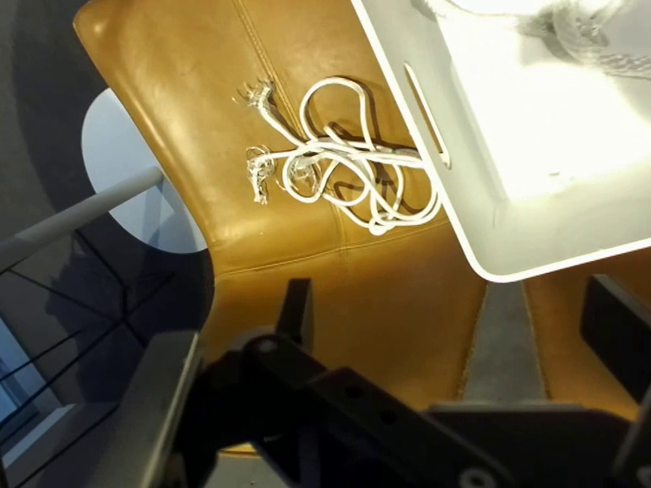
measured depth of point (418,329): 0.455 m.
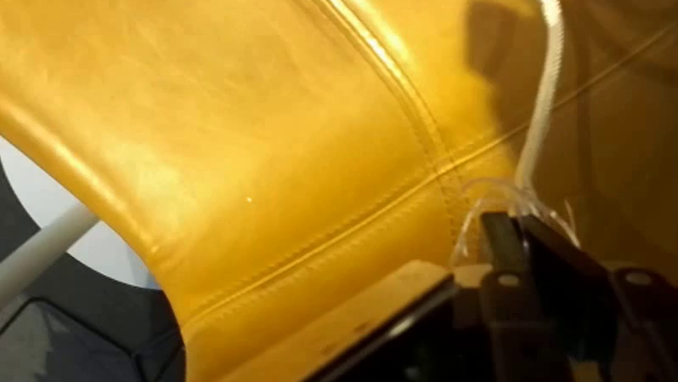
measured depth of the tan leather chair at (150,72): 0.359 m.
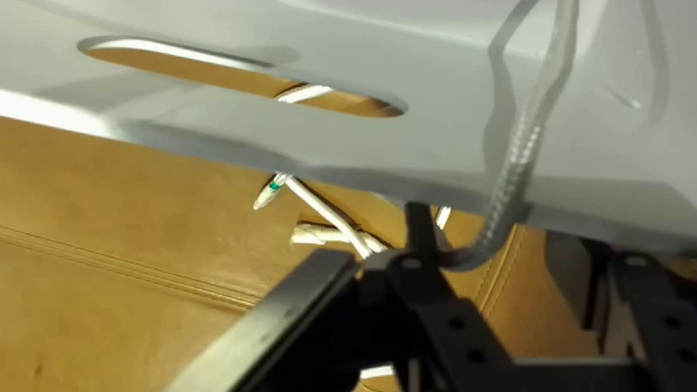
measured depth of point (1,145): 0.359 m.
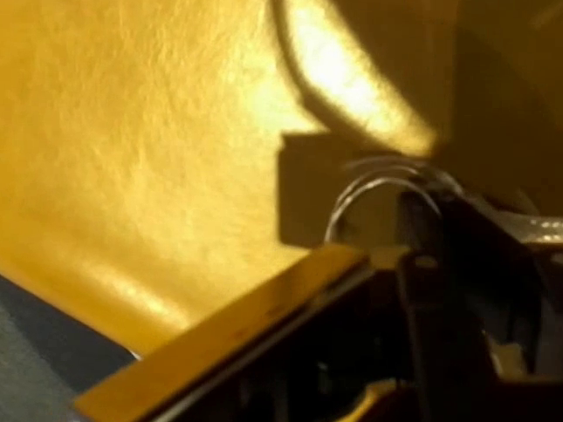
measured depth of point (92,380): 1.528 m.
